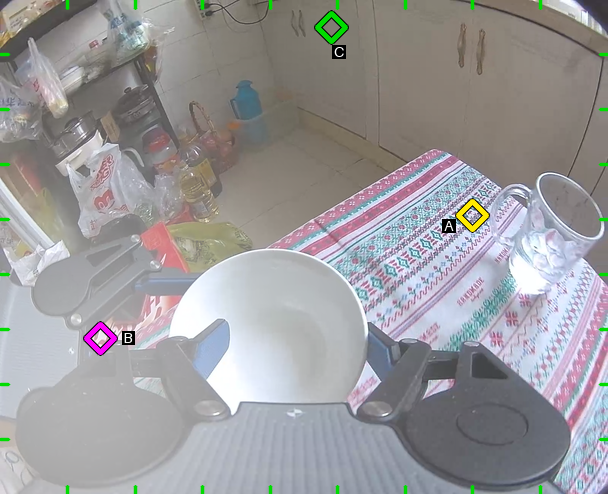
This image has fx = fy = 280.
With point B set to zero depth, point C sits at forty-three centimetres.
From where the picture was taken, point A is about twenty-eight centimetres away.
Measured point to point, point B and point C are one hundred twenty-six centimetres apart.
